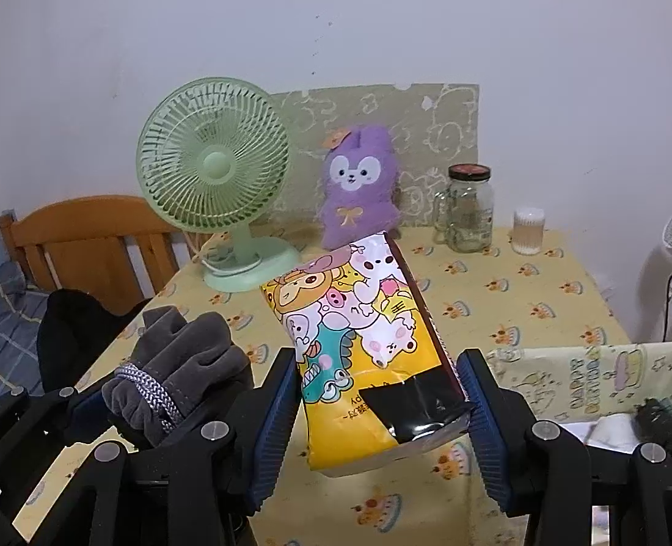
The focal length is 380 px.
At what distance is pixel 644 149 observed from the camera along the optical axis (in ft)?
1.786

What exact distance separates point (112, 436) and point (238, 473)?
371mm

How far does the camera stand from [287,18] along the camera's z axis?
58.1 cm

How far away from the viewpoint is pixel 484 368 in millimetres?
99

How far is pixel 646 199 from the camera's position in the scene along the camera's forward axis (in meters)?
0.590

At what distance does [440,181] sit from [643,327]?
2.239ft

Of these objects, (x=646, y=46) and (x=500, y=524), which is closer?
(x=500, y=524)

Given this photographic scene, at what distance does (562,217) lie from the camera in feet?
2.160

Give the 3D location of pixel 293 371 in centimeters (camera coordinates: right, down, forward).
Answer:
(-1.3, 2.9, 10.7)

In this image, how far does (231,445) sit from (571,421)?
311 mm

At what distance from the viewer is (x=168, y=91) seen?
2.250 feet

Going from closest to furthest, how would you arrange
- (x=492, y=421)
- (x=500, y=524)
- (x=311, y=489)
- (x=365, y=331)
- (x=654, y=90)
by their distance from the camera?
(x=492, y=421) < (x=365, y=331) < (x=500, y=524) < (x=311, y=489) < (x=654, y=90)

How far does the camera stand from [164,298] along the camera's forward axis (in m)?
0.585

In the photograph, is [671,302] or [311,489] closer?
[311,489]

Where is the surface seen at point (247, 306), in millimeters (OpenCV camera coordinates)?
(-131, 50, 544)

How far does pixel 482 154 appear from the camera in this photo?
2.100 ft

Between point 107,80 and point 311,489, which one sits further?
point 107,80

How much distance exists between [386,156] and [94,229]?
0.786 meters

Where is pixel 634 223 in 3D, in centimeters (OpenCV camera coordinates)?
(64.1, -10.6, 62.2)

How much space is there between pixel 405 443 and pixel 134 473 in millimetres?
67

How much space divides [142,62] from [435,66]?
2.053 ft

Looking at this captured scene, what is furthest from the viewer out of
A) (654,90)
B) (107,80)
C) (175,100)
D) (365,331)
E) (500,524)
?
(107,80)

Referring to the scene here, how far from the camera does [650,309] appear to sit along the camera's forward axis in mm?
705
